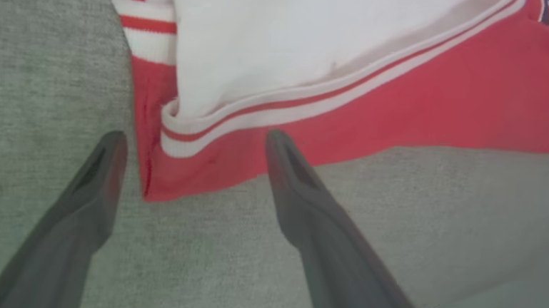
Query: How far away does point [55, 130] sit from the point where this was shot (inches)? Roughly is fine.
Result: 4 in.
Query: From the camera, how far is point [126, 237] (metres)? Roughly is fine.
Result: 0.12 m.
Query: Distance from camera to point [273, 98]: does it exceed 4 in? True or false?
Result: True.
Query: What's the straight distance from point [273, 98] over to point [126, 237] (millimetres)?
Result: 70 mm.
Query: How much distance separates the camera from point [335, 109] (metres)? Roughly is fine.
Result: 0.14 m.
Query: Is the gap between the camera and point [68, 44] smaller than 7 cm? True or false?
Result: False.
